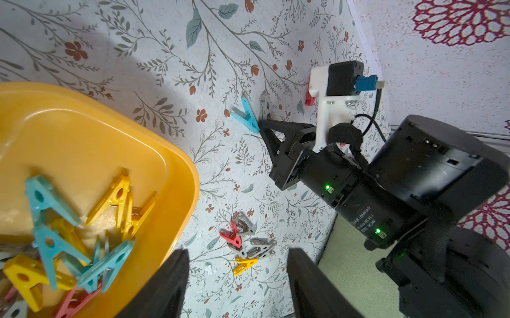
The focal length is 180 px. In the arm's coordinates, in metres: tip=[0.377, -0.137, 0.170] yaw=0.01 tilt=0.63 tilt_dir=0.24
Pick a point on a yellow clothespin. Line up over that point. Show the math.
Yellow clothespin: at (115, 195)
Going straight down, the gripper lands at: (167, 165)
Error right in the image ~ -0.055 m
Error up in the image ~ -0.017 m
Image right, in the arm's axes = (cos(yaw), sin(yaw)) = (cos(0.01), sin(0.01)) = (1.000, 0.010)
Image up, in the arm's axes = (-sin(yaw), cos(yaw)) = (-0.010, 1.000)
Move = error right * image right + error up * image up = -0.055 * (1.000, 0.010) + (-0.017) * (-0.010, 1.000) = (-0.055, -0.018) m
New position = tip + move = (0.377, -0.137) + (-0.055, -0.018) = (0.322, -0.155) m
Length of the move = sqrt((-0.055)**2 + (-0.018)**2) = 0.058 m
Lined up before the move (within 0.02 m)? 0.058 >= 0.02, so no
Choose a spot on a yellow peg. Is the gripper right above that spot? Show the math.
Yellow peg: at (245, 263)
Going straight down, the gripper lands at: (167, 165)
Error right in the image ~ 0.122 m
Error up in the image ~ -0.231 m
Image right, in the arm's axes = (cos(yaw), sin(yaw)) = (cos(0.01), sin(0.01)) = (1.000, 0.010)
Image up, in the arm's axes = (-sin(yaw), cos(yaw)) = (-0.010, 1.000)
Move = error right * image right + error up * image up = 0.122 * (1.000, 0.010) + (-0.231) * (-0.010, 1.000) = (0.124, -0.230) m
New position = tip + move = (0.377, -0.137) + (0.124, -0.230) = (0.501, -0.367) m
Length of the move = sqrt(0.124**2 + (-0.230)**2) = 0.261 m
Lined up (within 0.02 m)? 0.261 >= 0.02, so no
